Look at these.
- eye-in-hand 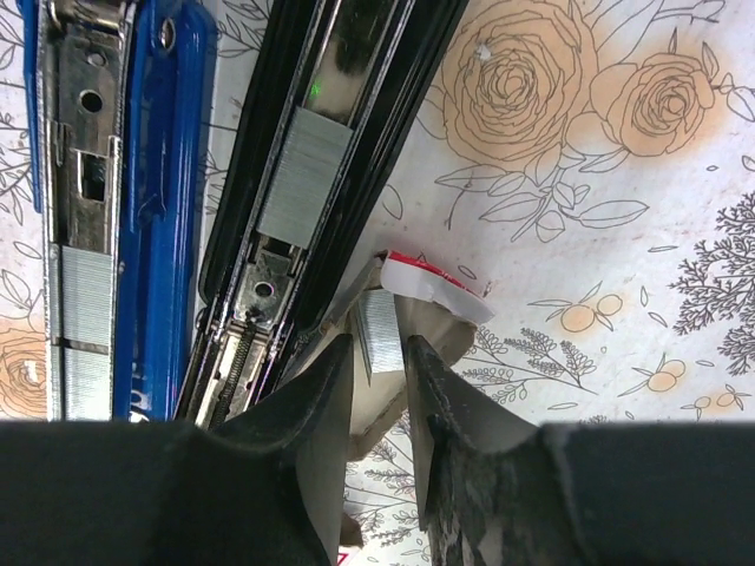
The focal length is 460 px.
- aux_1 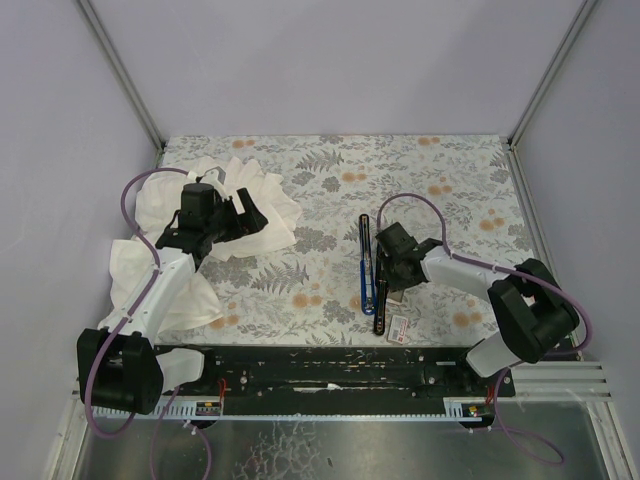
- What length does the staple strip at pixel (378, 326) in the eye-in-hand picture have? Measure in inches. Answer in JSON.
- {"estimate_in": 1.1}
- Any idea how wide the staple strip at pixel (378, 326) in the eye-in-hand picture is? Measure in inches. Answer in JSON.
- {"estimate_in": 0.5}
